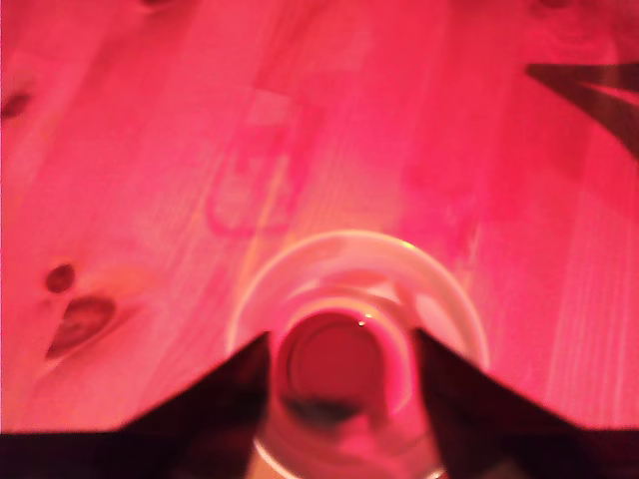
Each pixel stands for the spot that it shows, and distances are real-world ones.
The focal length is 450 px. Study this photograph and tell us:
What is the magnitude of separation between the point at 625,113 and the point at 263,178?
19.9 centimetres

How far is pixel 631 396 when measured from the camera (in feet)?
0.69

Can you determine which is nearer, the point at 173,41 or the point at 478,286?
the point at 478,286

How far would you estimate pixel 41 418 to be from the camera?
0.700 ft

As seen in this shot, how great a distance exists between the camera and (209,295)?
0.23 m

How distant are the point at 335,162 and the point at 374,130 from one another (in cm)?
2.8

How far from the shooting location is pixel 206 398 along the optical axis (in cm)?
9.2

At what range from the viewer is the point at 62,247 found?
9.20 inches

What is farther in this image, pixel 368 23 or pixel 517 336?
pixel 368 23

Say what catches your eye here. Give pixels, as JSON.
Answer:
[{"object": "round coffee capsule", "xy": [335, 364]}]

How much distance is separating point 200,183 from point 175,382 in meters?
0.10

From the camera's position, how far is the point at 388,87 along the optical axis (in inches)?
9.96

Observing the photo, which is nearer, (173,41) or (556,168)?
(556,168)

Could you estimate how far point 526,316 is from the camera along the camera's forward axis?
0.725 feet

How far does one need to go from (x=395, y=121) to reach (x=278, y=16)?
0.09 meters

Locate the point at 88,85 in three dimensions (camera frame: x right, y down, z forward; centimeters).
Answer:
(-12.9, -8.7, 25.7)

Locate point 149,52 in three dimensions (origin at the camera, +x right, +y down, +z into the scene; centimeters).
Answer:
(-9.7, -10.8, 26.1)

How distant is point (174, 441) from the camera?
73mm
